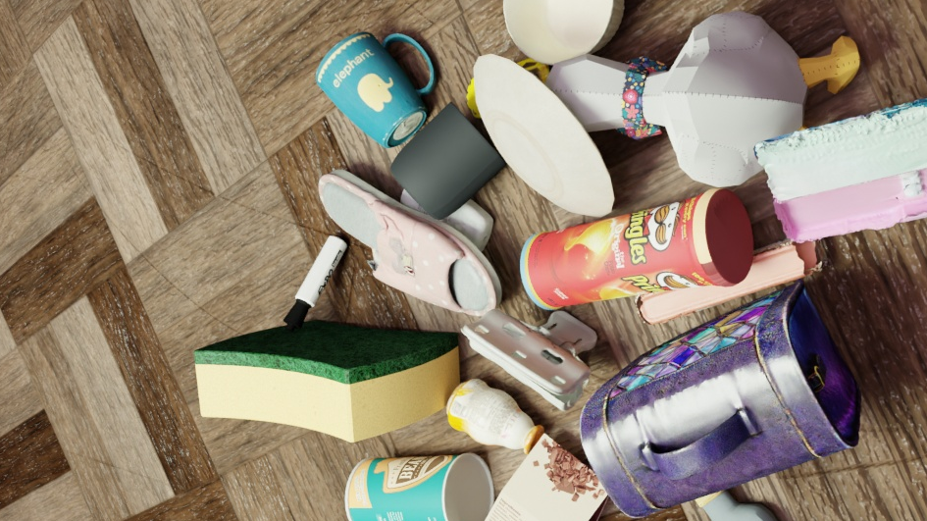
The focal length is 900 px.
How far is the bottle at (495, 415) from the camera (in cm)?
100.3
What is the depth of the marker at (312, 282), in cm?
107.1
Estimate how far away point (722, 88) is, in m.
0.70
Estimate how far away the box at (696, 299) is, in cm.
85.3
